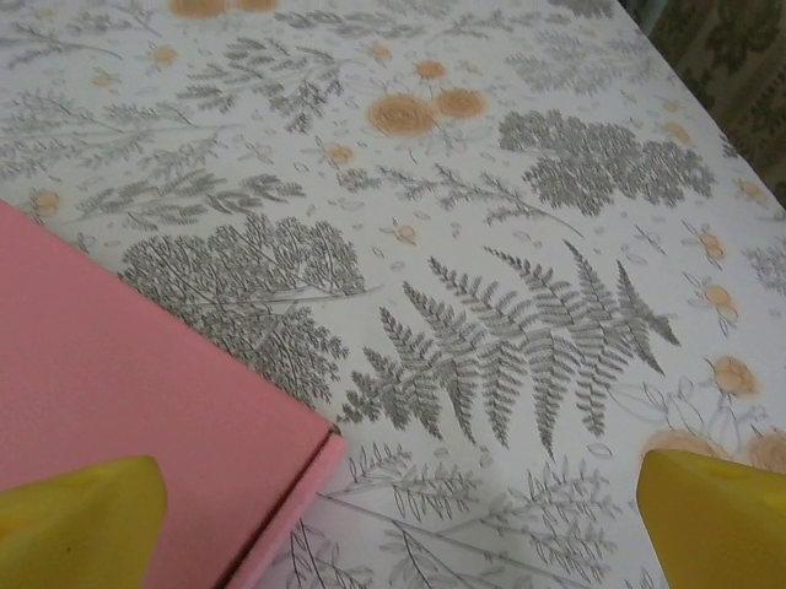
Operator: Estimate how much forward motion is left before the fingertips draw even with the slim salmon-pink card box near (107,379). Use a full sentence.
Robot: The gripper's remaining advance to be level with the slim salmon-pink card box near (107,379) is 6.1 cm.
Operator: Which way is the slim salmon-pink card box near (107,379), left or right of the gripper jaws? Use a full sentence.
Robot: To center on the slim salmon-pink card box near (107,379), the arm must translate left.
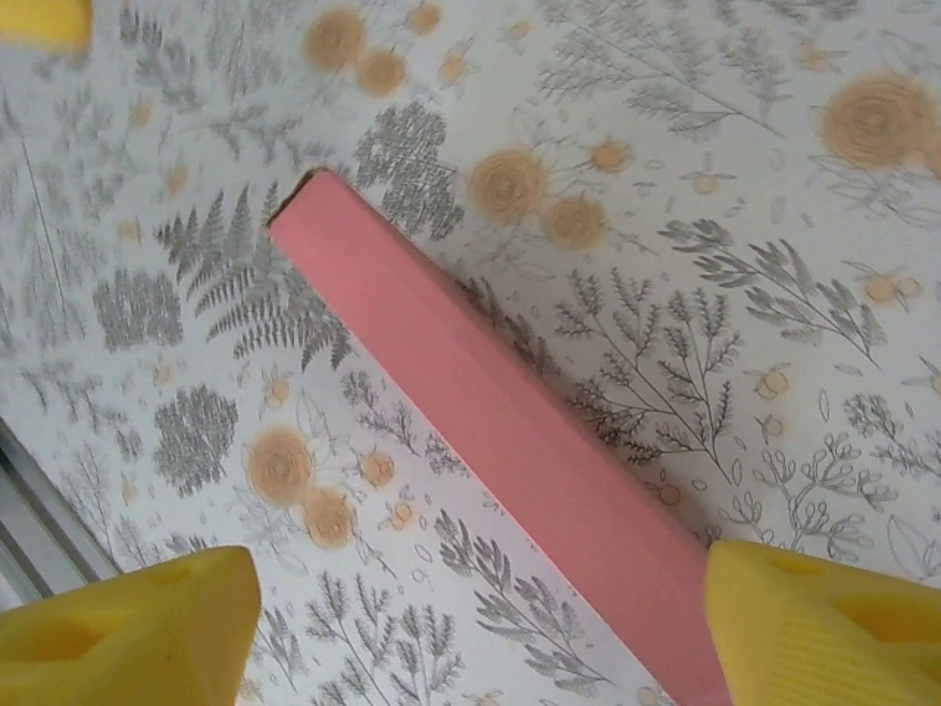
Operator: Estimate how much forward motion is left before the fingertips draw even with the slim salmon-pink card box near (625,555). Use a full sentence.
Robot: The gripper's remaining advance to be level with the slim salmon-pink card box near (625,555) is 3.9 cm.
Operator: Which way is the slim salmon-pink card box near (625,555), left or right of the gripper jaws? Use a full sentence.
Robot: To center on the slim salmon-pink card box near (625,555), the arm must translate right.
